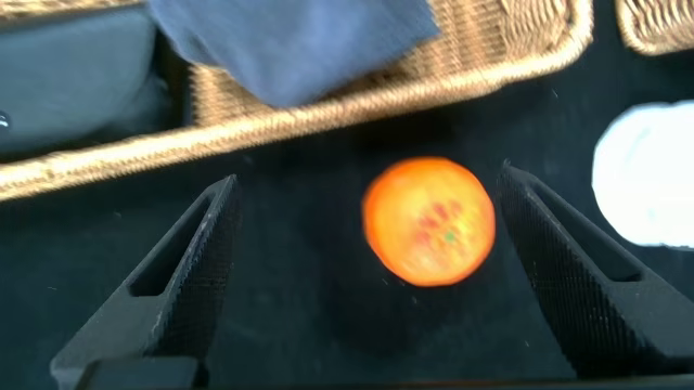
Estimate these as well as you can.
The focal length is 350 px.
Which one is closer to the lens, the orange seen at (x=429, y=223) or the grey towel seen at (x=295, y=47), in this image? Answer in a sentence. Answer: Checking the orange seen at (x=429, y=223) against the grey towel seen at (x=295, y=47), the one with less depth is the grey towel.
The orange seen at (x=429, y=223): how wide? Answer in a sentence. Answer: The orange seen at (x=429, y=223) has a width of 6.5 cm.
